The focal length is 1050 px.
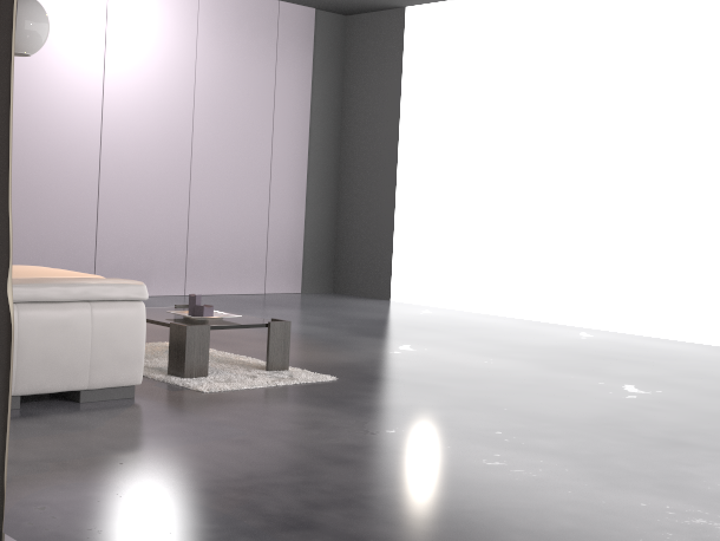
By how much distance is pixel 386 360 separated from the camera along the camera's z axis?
6424 mm

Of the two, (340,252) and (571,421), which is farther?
(340,252)

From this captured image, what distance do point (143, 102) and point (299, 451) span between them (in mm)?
6254

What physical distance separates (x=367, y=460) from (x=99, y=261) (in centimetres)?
599

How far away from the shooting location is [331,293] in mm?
11259

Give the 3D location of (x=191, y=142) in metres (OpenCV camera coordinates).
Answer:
(-1.61, -1.23, 9.90)

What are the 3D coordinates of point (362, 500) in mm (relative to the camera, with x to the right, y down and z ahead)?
(7, 719, 3318)

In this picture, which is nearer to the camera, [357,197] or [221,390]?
[221,390]

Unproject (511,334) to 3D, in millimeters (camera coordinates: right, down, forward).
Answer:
(1174, 497, 8261)

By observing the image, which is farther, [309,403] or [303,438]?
[309,403]

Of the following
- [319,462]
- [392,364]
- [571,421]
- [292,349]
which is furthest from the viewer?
[292,349]

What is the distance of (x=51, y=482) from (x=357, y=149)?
814 cm

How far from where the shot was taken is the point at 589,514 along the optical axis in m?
3.34

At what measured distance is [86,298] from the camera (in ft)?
14.7

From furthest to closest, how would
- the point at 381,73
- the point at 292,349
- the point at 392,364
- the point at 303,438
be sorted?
the point at 381,73
the point at 292,349
the point at 392,364
the point at 303,438

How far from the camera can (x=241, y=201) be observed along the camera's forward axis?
409 inches

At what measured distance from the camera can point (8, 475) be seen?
3319 mm

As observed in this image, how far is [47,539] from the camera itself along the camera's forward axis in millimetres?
2738

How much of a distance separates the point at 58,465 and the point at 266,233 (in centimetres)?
724

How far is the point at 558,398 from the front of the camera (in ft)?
17.8

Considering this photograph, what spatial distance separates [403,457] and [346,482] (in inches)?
17.9

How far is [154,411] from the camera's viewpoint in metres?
4.47

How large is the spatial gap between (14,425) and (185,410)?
78cm
